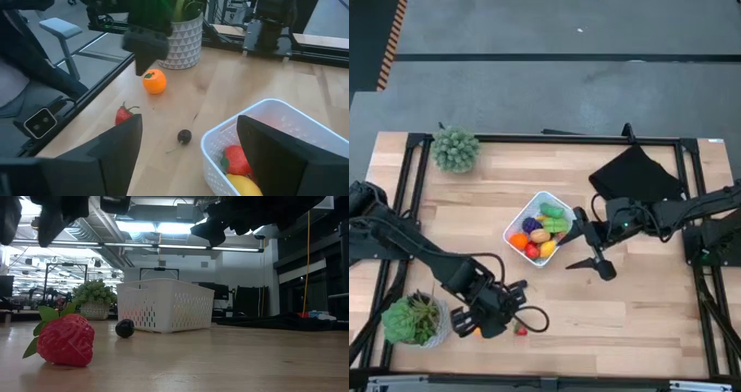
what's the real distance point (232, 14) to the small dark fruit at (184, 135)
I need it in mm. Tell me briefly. Best guess: 3161 millimeters.
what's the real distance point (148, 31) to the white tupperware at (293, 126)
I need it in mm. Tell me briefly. Best guess: 244 millimeters.
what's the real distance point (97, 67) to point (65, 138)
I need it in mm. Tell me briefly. Best guess: 2030 millimeters.
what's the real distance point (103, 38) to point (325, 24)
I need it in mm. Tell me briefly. Best guess: 3348 millimeters.
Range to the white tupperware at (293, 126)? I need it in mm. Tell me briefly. About 250 millimeters.
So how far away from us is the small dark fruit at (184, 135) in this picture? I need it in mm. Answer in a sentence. It's 298 millimeters away.
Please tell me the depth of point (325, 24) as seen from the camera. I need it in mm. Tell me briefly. Looks like 2541 millimeters.
